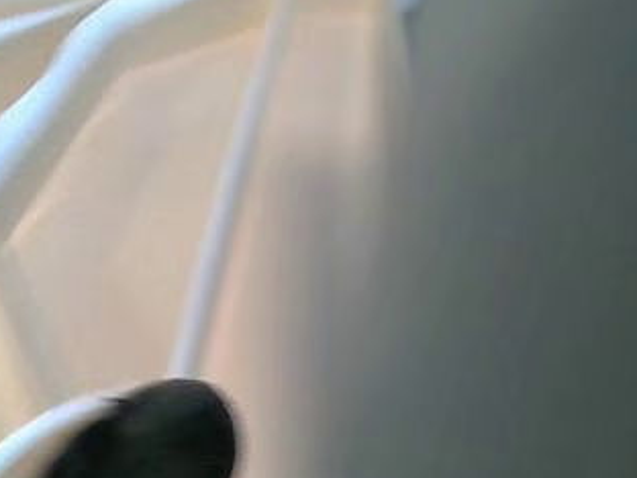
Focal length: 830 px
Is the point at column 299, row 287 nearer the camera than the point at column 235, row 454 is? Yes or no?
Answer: No.
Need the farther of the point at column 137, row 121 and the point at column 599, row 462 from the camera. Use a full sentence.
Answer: Comparing the point at column 137, row 121 with the point at column 599, row 462, the object at greater depth is the point at column 137, row 121.
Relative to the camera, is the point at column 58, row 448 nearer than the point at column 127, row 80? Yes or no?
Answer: Yes.
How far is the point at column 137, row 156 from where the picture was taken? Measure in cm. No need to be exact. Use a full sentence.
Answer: Looking through the camera, the point at column 137, row 156 is about 27 centimetres away.
